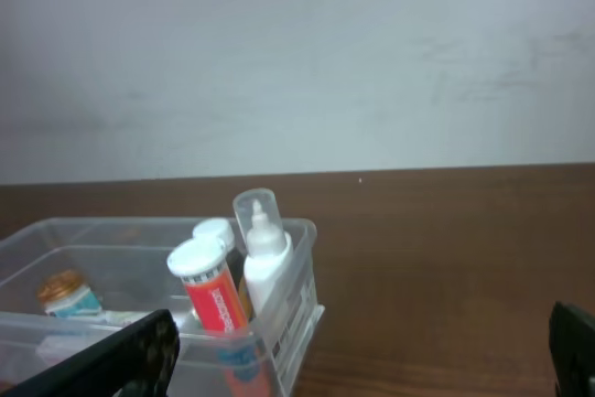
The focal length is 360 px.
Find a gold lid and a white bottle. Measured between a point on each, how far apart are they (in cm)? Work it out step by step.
Gold lid: at (60, 286), depth ~ 35.9 cm
White bottle: at (268, 240), depth ~ 26.4 cm
Gap across the image ~ 24.1 cm
Depth gap = 35.9 - 26.4 = 9.5 cm
Distance = sqrt(gap across the image**2 + depth gap**2) = sqrt(24.1**2 + 9.5**2) = 25.9 cm
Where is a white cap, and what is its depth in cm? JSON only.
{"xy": [196, 255], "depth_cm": 22.0}
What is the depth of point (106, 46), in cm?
64.4
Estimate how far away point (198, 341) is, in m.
0.22
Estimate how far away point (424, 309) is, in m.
0.33
